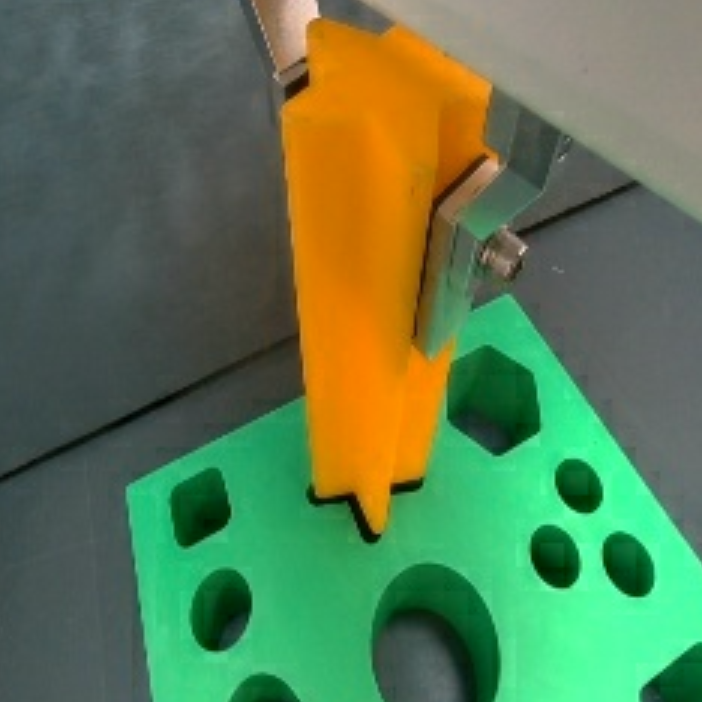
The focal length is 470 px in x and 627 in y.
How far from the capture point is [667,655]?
0.618 feet

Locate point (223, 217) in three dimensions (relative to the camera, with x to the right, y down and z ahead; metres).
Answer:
(-0.083, -0.066, 0.305)

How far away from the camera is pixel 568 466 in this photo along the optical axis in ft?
0.766

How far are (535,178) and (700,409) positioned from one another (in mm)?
278

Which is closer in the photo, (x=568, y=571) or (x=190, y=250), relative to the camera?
(x=568, y=571)

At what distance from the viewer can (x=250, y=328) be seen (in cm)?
31.8

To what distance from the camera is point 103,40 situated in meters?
0.274

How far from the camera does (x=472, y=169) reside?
0.125 metres

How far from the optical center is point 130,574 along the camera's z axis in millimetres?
255

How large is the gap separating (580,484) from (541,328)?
4.68 inches

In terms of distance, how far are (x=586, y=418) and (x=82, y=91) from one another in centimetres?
31.5

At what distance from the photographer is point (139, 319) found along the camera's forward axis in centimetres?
29.5

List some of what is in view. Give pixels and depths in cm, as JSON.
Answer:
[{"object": "board", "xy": [313, 571], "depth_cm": 20.6}]

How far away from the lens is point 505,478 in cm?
22.6

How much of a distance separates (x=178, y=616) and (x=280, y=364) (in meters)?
0.150

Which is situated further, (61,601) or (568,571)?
(61,601)

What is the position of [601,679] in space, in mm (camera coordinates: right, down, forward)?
(98, 97, 184)

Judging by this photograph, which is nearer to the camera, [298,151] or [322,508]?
[298,151]
